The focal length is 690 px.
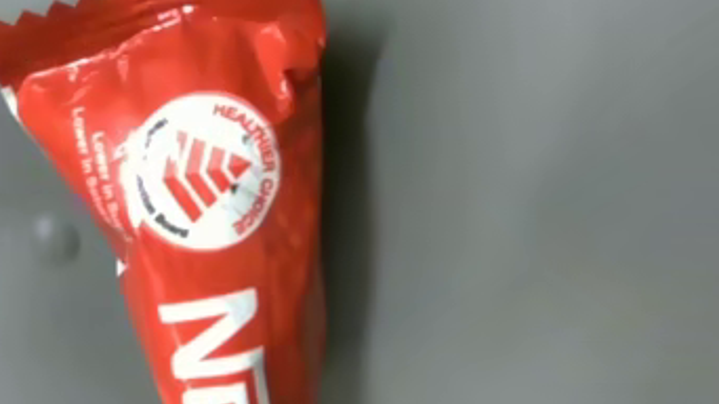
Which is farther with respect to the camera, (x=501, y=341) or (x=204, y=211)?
(x=501, y=341)

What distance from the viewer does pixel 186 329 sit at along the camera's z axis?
66mm

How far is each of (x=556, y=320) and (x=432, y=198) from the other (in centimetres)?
2.3

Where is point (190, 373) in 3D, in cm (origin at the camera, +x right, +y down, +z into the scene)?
(-1.7, 1.7, 6.7)

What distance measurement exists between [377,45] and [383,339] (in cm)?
3.7

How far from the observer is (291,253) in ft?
0.223

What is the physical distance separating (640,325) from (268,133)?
0.056 m

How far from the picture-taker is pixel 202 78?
6.4 centimetres

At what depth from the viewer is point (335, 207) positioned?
85mm

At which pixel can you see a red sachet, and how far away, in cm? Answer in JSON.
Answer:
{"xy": [207, 217], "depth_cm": 6.5}

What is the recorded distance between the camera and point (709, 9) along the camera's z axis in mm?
81

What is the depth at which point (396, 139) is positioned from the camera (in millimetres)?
83

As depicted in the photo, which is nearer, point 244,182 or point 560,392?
point 244,182

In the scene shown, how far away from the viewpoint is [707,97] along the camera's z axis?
0.084 meters

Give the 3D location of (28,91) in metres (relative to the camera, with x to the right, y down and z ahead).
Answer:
(-0.033, -0.011, 0.064)

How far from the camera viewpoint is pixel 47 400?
87 mm

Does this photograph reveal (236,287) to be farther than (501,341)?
No
